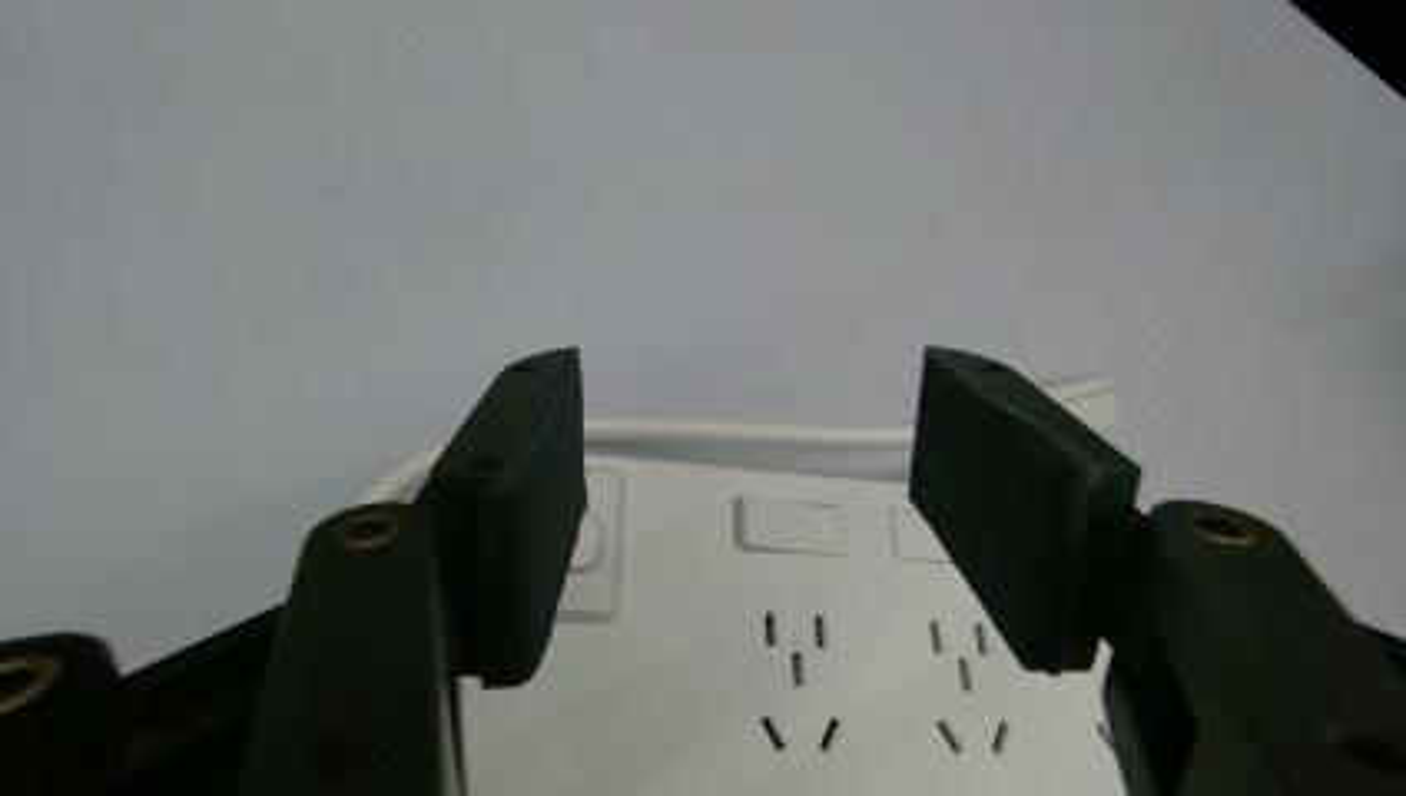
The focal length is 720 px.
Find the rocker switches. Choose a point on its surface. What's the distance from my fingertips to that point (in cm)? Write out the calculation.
Where the fingertips would meet: pixel (764, 446), depth ≈ 11.4 cm
Rocker switches: pixel (790, 529), depth ≈ 18.8 cm
Ahead = object depth - fingertip depth = 18.8 - 11.4 = 7.4 cm
Right of the fingertips ≈ 1.3 cm
Down from the fingertips ≈ 2.7 cm
Distance = sqrt(ahead^2 + right^2 + down^2) = sqrt(7.4^2 + 1.3^2 + 2.7^2) = 8.0 cm
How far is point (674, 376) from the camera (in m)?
0.23
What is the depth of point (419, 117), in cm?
26.3
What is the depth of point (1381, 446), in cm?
29.1
